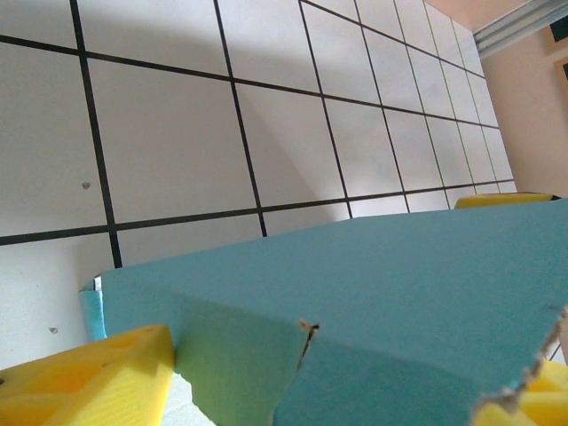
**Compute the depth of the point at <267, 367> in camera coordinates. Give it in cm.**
7.1 centimeters.

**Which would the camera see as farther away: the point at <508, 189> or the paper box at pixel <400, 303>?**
The point at <508, 189>.

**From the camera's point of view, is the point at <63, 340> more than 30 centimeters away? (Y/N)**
N.

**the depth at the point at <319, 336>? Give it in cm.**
6.1 centimeters.

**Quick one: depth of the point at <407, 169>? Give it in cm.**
39.9 centimeters.

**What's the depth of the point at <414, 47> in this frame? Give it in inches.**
18.9 inches.

